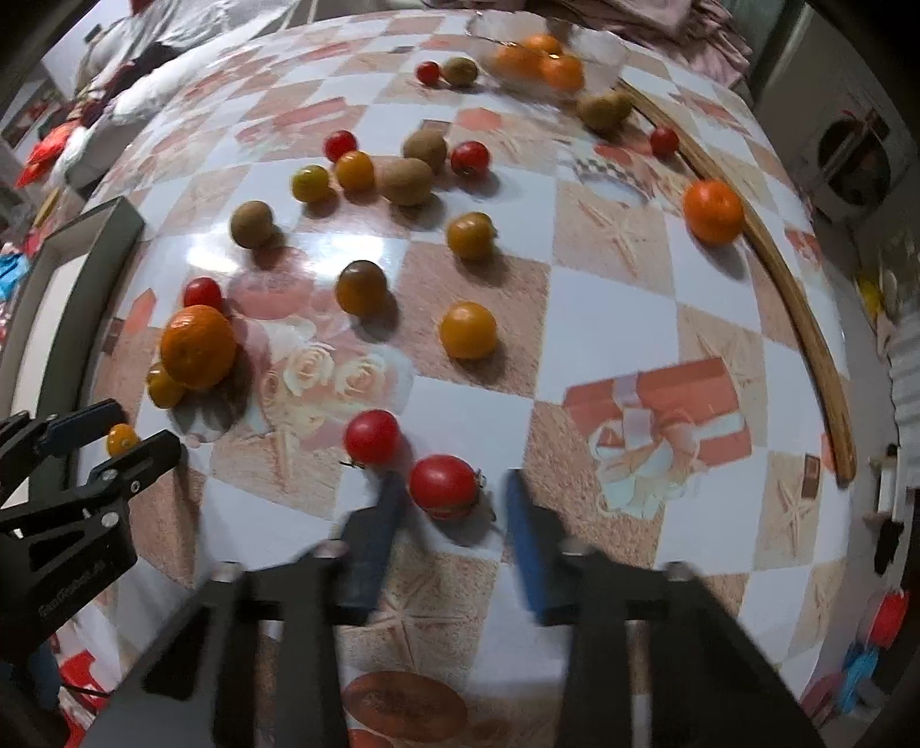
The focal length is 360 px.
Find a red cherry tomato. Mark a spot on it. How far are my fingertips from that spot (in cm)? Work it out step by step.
Where the fingertips would meet: at (454, 490), depth ≈ 12.9 cm
Red cherry tomato: at (372, 435), depth ≈ 11.3 cm
Forward = object depth − fingertip depth = 11.3 − 12.9 = -1.6 cm
Right of the fingertips ≈ -2.7 cm
Down from the fingertips ≈ -2.3 cm
Distance = √(forward² + right² + down²) = √((-1.6)² + (-2.7)² + (-2.3)²) = 3.9 cm
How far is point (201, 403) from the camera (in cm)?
13.2
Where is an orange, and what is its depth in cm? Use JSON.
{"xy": [196, 344], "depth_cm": 11.1}
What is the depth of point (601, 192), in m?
0.166
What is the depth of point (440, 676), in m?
0.104
